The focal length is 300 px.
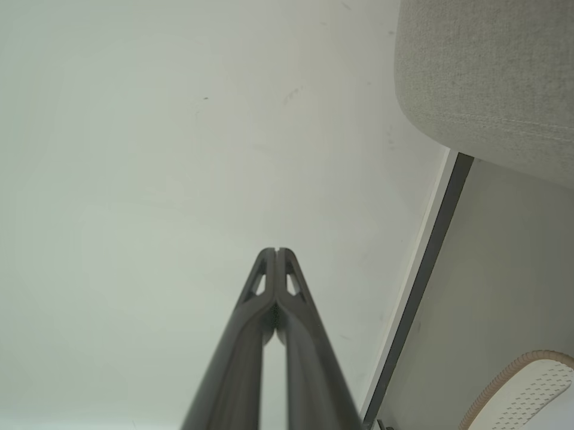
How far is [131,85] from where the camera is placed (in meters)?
0.558

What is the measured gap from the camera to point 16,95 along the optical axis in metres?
0.538

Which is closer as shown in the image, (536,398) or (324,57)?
(536,398)

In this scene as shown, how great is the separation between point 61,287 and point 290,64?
2.460 feet

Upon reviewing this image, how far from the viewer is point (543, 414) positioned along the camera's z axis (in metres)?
0.401

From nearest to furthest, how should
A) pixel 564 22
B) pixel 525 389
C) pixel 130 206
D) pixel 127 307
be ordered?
pixel 564 22 → pixel 525 389 → pixel 130 206 → pixel 127 307

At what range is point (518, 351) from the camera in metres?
0.513

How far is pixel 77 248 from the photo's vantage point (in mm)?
661

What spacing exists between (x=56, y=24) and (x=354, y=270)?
0.797 meters

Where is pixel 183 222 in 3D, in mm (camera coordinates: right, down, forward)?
(-243, 17, 666)

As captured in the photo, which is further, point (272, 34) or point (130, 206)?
point (130, 206)

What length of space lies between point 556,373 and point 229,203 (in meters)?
0.623

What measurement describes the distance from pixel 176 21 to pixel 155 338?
75.5 centimetres

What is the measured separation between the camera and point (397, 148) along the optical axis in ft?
2.140

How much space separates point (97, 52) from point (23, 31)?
0.132 meters

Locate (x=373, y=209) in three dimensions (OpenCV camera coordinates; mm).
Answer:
(202, -13, 698)

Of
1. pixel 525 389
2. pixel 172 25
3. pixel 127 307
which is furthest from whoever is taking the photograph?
pixel 127 307

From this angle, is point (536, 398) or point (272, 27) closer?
point (536, 398)

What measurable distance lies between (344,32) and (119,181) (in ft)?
1.772

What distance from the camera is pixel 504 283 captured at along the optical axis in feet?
1.843

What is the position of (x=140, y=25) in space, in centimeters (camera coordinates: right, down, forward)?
(-26.3, -33.8, 52.5)

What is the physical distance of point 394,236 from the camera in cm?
73.0

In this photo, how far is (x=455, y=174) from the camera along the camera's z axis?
2.221 ft
